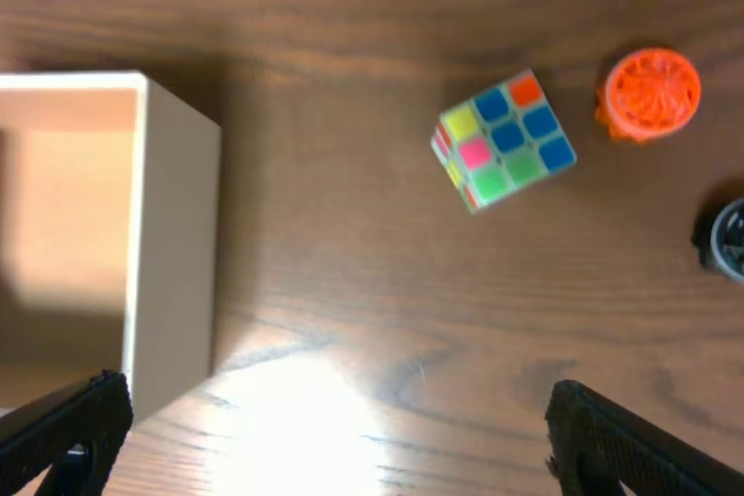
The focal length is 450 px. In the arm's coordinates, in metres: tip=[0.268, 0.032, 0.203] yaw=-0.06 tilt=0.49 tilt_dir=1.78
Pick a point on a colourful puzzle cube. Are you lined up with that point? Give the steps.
Colourful puzzle cube: pixel (499, 142)
Going straight down, the gripper lands at: (379, 311)
Offset right in the picture: about 0.067 m
Offset up in the picture: about 0.099 m
Picture right, in the arm's axes = (cos(yaw), sin(yaw)) = (cos(-0.06), sin(-0.06)) = (0.998, -0.060)
Picture up, in the arm's axes = (-sin(yaw), cos(yaw)) = (0.060, 0.998)
Move = offset right * picture right + offset up * picture up = 0.067 * (0.998, -0.060) + 0.099 * (0.060, 0.998) = (0.073, 0.095) m
Goal = tip + move = (0.268, 0.032) + (0.073, 0.095) = (0.341, 0.127) m
Length of the move = sqrt(0.073^2 + 0.095^2) = 0.120 m
Lined up (within 0.02 m)? 0.120 >= 0.02, so no
